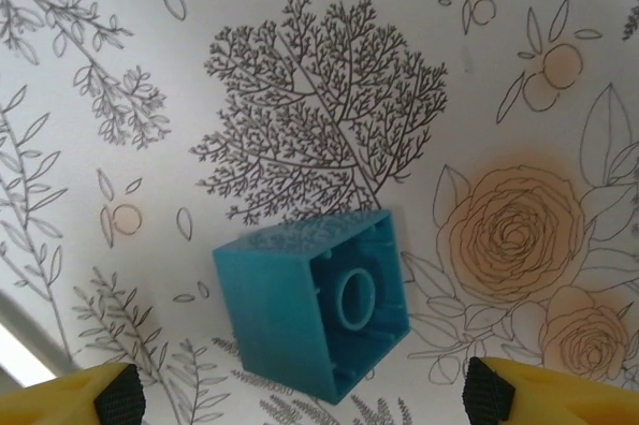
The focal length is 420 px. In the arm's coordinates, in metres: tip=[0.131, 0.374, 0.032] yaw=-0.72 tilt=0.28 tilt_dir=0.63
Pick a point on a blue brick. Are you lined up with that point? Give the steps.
Blue brick: pixel (311, 302)
Where the gripper would land: (303, 380)
Gap right in the picture ≈ 0.001 m
Gap up in the picture ≈ 0.021 m
Picture right, in the arm's axes = (cos(yaw), sin(yaw)) = (cos(-0.72), sin(-0.72)) = (0.752, -0.659)
Picture up, in the arm's axes = (-sin(yaw), cos(yaw)) = (0.659, 0.752)
Move = gap right × picture right + gap up × picture up = 0.001 × (0.752, -0.659) + 0.021 × (0.659, 0.752) = (0.015, 0.015) m
Target = tip + move = (0.131, 0.374) + (0.015, 0.015) = (0.146, 0.389) m
Distance to move = √(0.015² + 0.015²) = 0.021 m
Lined up (within 0.02 m)? 0.021 ≥ 0.02, so no
